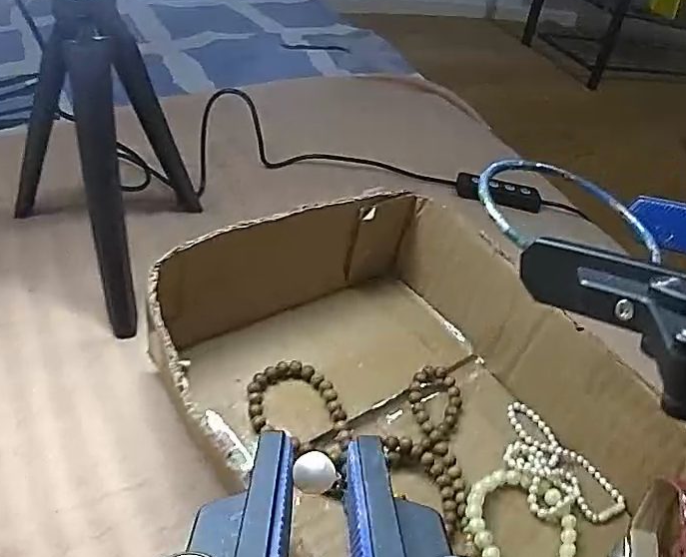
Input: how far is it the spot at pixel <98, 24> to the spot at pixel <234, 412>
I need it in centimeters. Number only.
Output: 19.8
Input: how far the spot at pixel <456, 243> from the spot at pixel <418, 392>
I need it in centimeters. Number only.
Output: 8.6
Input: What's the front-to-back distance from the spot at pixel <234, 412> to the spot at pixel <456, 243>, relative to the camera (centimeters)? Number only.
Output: 5.5
